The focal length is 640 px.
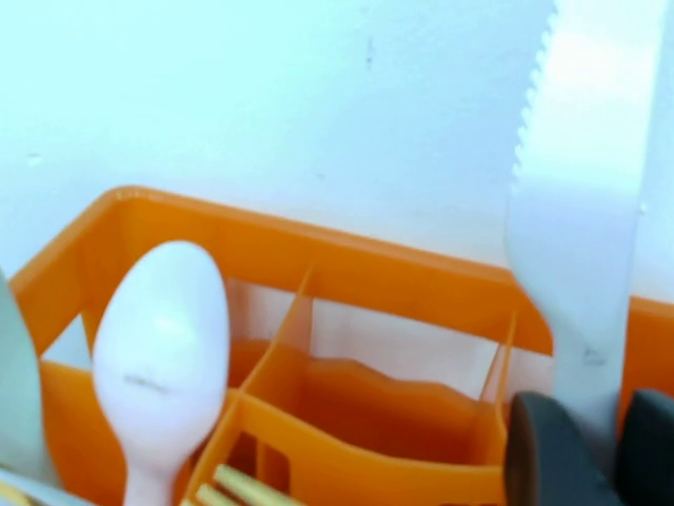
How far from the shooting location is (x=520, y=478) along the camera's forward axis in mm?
103

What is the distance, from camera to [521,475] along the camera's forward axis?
4.01 inches

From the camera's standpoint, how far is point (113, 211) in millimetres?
181

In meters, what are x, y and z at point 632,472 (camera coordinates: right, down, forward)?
(0.052, 0.036, 0.113)

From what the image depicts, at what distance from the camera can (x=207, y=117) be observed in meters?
0.188

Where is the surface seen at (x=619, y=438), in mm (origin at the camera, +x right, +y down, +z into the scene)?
(51, 31, 115)

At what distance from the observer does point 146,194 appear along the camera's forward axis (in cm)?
18.6

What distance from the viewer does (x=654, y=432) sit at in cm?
10.6

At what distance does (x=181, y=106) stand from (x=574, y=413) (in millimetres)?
136

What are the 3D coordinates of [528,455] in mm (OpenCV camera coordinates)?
(29, 28, 97)

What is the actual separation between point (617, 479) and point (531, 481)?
3.7 cm

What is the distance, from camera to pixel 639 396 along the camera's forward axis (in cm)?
11.3

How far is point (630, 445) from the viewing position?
114 mm

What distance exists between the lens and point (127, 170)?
0.671 ft
